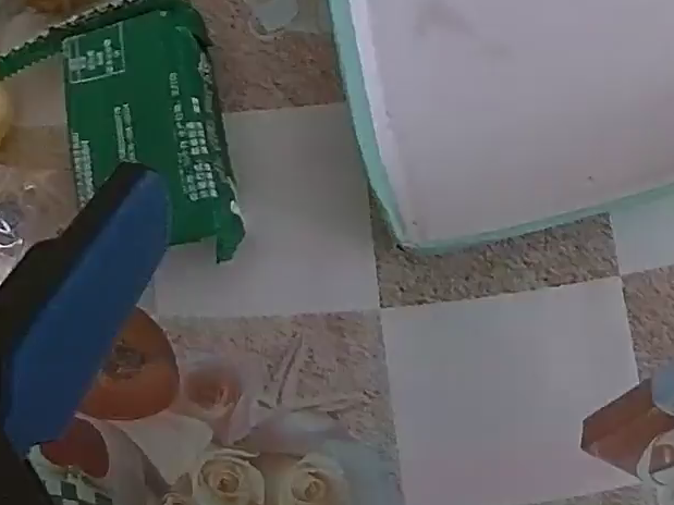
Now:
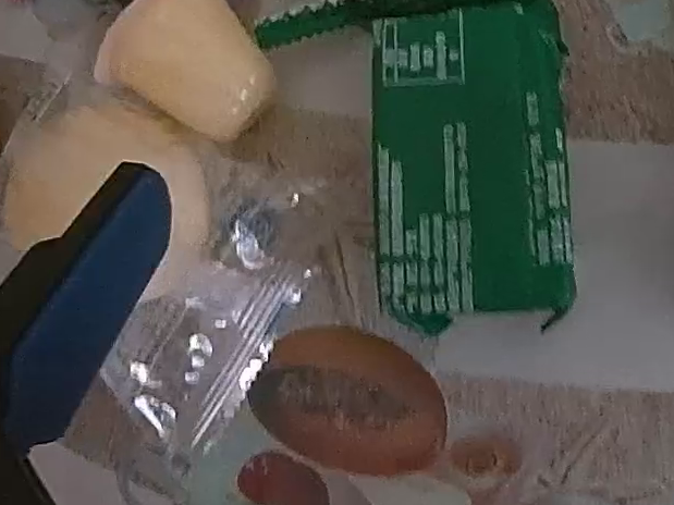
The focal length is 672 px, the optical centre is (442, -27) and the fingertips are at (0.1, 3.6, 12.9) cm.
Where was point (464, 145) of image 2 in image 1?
[129, 120]
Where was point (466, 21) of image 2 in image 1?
[124, 28]
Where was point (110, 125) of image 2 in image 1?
out of view
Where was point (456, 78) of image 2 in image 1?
[120, 71]
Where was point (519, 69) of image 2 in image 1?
[164, 56]
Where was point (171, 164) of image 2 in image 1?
out of view
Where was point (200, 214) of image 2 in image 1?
out of view
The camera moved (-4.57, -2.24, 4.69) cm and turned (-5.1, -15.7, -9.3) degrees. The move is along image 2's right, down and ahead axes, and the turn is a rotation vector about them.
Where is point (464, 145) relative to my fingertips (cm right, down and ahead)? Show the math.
In image 1: (129, 120)
Lens distortion: too large to triangulate
Estimated depth ≈ 13.9 cm
Right of the camera = (x − centre x) × depth ÷ focal length = (464 − 442) × 13.9 ÷ 672 = 0.5 cm
Down from the camera = (y − centre y) × depth ÷ focal length = (145 − (-27)) × 13.9 ÷ 672 = 3.6 cm
From the fingertips = (right, down, depth) − fingertips = (0.5, 3.6, 13.9) − (0.1, 3.6, 12.9) = (0.4, 0.0, 1.0) cm
If I closed now, would that point be between the fingertips? maybe
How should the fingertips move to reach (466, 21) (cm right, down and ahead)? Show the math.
In image 1: (124, 28)
Lens distortion: too large to triangulate
Estimated depth ≈ 15.1 cm
Right of the camera = (x − centre x) × depth ÷ focal length = (466 − 442) × 15.1 ÷ 672 = 0.5 cm
Down from the camera = (y − centre y) × depth ÷ focal length = (21 − (-27)) × 15.1 ÷ 672 = 1.1 cm
From the fingertips = (right, down, depth) − fingertips = (0.5, 1.1, 15.1) − (0.1, 3.6, 12.9) = (0.4, -2.5, 2.2) cm
If I closed now, would that point be between the fingertips? no
